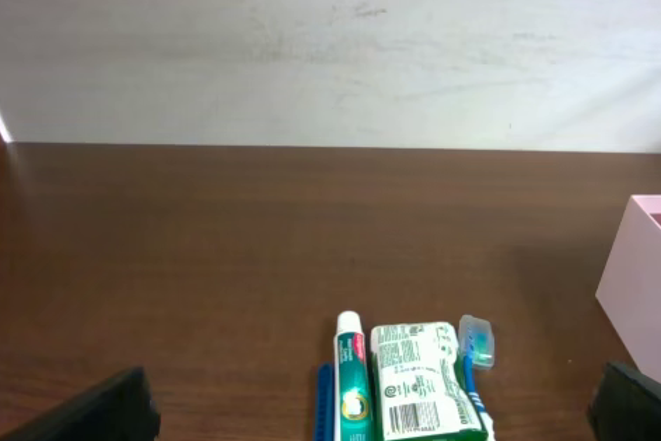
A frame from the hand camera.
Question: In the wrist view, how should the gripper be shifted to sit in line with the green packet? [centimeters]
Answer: 2.8cm right; 12.4cm down

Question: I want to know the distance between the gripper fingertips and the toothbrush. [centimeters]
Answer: 23.9cm

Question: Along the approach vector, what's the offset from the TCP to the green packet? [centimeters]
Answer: 9.3cm

